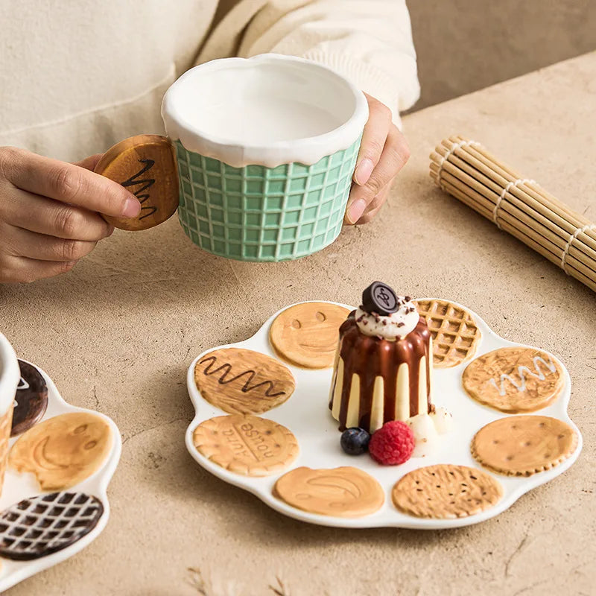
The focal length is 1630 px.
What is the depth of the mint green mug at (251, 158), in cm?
88.9
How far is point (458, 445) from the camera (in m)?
0.831
